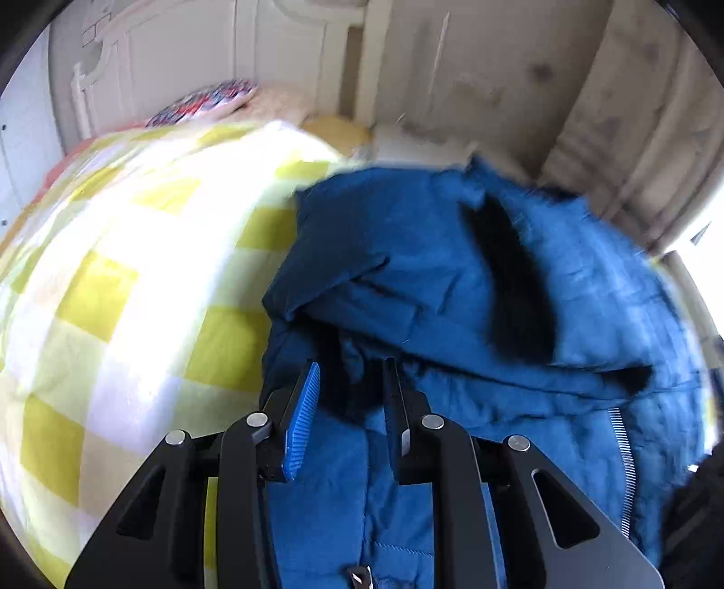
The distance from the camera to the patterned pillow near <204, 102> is 50.7 cm.
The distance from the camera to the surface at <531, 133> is 78.8 cm.
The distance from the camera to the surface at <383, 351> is 12.5 cm.
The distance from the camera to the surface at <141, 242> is 15.7 cm.
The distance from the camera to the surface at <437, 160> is 68.2 cm.
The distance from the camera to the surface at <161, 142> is 22.7 cm.
